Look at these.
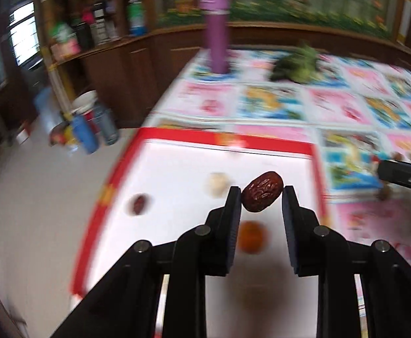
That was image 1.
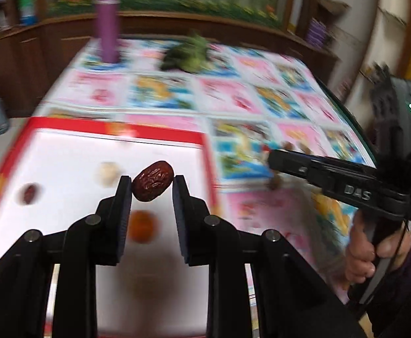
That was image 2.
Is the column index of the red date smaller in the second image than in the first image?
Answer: yes
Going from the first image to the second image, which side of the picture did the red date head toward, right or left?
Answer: left
